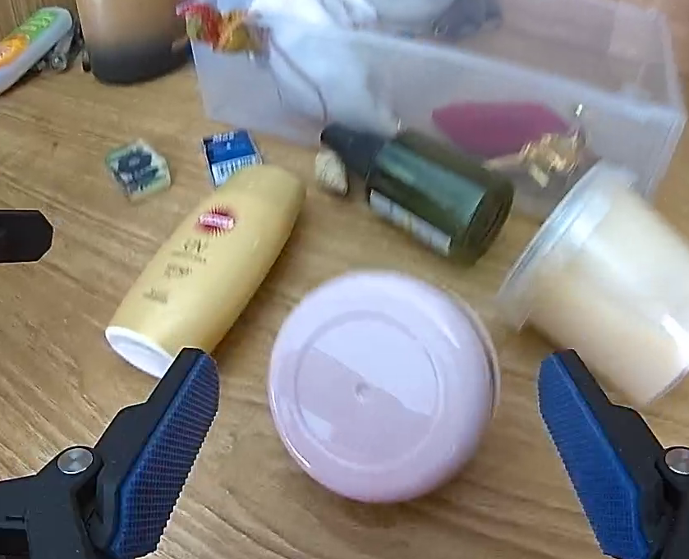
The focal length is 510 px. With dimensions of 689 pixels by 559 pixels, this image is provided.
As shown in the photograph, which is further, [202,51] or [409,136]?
[202,51]

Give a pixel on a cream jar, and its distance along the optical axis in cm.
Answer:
[622, 308], 13.7 cm

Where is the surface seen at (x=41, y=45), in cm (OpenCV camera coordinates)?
(-26.7, -19.3, 34.7)

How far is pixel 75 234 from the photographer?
0.749 feet

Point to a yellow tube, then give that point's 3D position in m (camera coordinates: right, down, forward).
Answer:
(212, 258), at (-0.048, -0.007, 0.181)

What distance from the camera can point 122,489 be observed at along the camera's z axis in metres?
0.069

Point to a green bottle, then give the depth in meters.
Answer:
[434,193], 0.198 meters

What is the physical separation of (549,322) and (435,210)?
66mm

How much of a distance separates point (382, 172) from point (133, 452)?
0.161 metres

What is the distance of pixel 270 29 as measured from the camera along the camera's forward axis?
223 mm

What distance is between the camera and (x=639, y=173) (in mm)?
181

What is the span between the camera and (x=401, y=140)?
21.1cm

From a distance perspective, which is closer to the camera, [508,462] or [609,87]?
[508,462]

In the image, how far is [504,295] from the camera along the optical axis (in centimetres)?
16.5

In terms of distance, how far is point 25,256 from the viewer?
0.159 metres

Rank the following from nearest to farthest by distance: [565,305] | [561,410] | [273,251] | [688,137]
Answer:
[561,410]
[565,305]
[273,251]
[688,137]

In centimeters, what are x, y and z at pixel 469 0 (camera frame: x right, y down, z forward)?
(8.6, -19.4, 30.8)

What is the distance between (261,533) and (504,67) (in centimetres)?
19.0

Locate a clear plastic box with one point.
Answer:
(647, 70)

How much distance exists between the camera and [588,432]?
0.082m

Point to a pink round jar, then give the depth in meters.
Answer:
(384, 390), 0.120 meters

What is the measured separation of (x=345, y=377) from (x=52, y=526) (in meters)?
0.079
